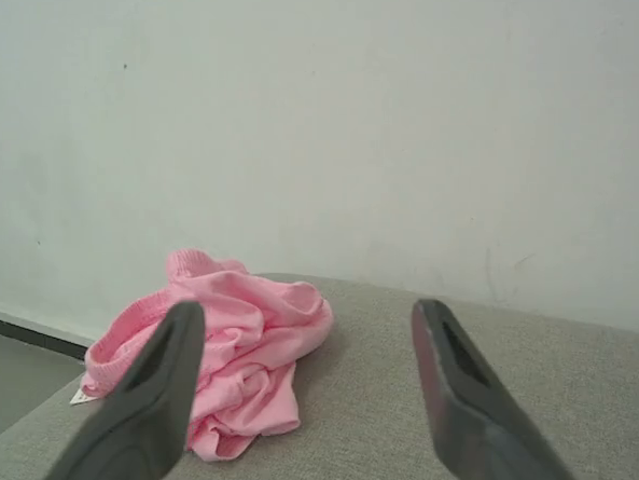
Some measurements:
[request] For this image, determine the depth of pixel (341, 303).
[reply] ~48.4cm
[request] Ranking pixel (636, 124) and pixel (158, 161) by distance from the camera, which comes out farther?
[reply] pixel (158, 161)
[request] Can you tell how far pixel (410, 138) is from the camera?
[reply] ~60.2cm
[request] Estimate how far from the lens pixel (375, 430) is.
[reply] ~33.0cm
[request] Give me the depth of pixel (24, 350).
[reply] ~119.5cm
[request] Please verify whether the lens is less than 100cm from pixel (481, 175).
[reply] yes
